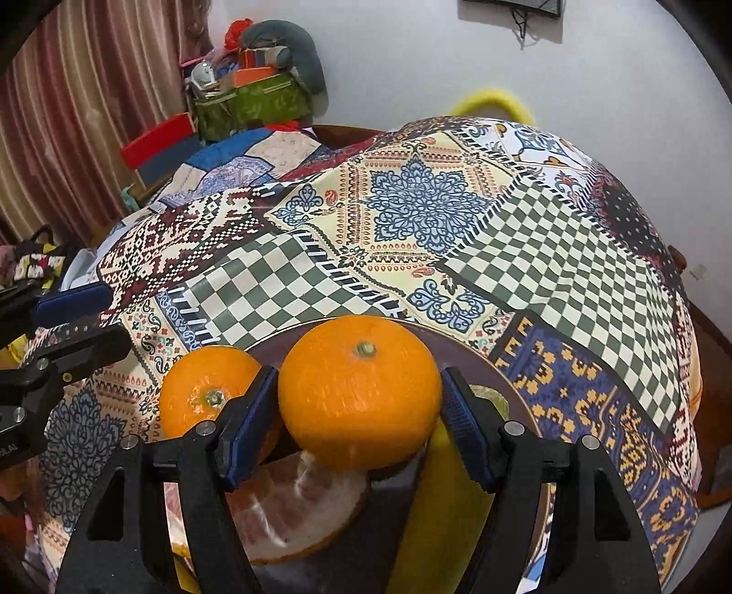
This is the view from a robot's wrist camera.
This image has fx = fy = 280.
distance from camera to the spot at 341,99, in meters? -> about 1.218 meters
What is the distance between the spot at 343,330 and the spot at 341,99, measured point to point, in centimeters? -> about 155.8 centimeters
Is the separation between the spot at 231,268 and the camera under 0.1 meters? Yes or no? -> no
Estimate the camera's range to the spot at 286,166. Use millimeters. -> about 713 millimeters
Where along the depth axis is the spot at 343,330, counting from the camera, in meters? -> about 0.106 meters
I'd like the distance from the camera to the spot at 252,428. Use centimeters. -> about 8.1 centimeters
